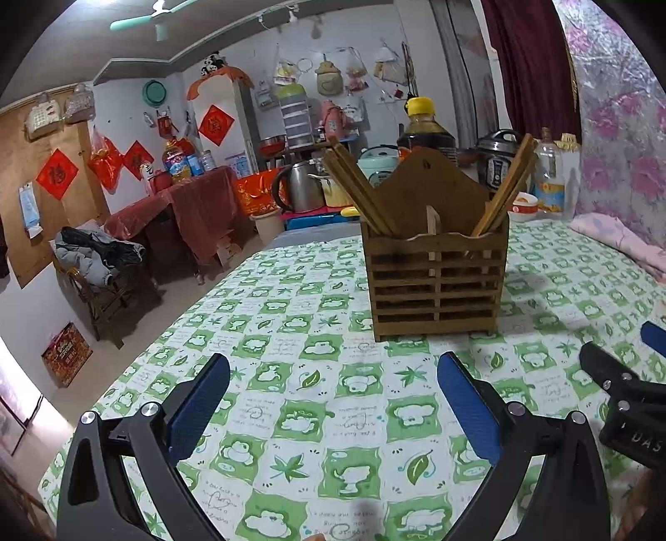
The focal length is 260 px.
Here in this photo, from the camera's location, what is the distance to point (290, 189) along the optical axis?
103.6 cm

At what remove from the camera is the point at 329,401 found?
8.39 inches

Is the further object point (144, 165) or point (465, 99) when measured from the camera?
point (465, 99)

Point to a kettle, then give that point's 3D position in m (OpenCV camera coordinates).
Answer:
(300, 187), at (-0.143, -0.402, 1.015)

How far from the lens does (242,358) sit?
0.931ft

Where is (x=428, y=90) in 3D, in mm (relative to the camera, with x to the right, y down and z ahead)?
(813, -1665, 1639)

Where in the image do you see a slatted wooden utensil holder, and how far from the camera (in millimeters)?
(435, 279), 235 millimeters

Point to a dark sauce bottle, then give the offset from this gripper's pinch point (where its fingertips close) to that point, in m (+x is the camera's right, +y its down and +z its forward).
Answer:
(425, 133), offset (0.105, -0.208, 0.115)

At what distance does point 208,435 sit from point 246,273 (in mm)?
407

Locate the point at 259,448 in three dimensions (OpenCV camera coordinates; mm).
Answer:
(-61, 135, 172)

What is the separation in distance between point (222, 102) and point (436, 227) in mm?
2569

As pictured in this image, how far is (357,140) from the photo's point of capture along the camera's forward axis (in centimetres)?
218.0

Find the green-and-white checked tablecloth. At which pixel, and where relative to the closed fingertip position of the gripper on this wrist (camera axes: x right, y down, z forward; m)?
[316, 400], offset (-0.016, 0.071, 0.086)

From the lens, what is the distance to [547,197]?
0.547 meters

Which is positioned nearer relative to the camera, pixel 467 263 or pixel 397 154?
pixel 467 263

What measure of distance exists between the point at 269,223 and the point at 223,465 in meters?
1.977

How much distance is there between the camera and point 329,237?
0.694 meters

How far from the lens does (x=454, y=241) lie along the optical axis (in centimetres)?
21.5

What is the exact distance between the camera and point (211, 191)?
169.6 centimetres

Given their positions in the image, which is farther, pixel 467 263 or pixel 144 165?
pixel 144 165

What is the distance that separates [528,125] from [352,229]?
0.929 meters
